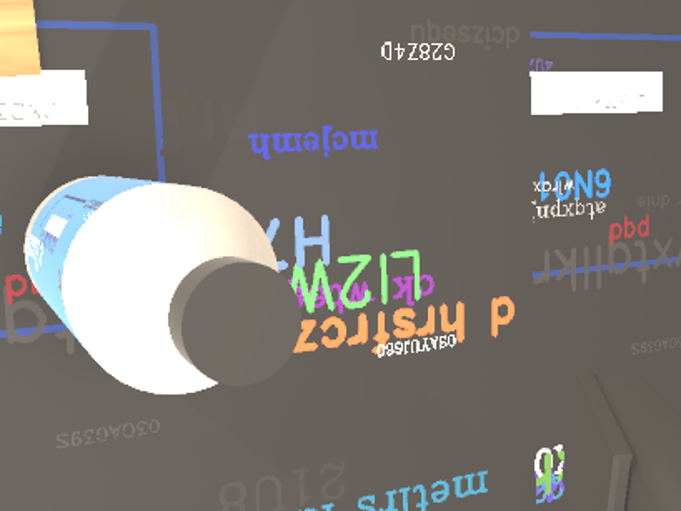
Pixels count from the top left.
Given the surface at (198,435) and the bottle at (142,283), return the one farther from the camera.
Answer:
the surface at (198,435)
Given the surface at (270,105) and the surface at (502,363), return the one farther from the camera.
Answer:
the surface at (502,363)
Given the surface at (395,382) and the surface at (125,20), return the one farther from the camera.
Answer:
the surface at (395,382)
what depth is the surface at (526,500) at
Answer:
50.6 cm
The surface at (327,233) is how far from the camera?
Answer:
44.1 cm
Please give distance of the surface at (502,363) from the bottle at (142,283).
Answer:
29.0 cm
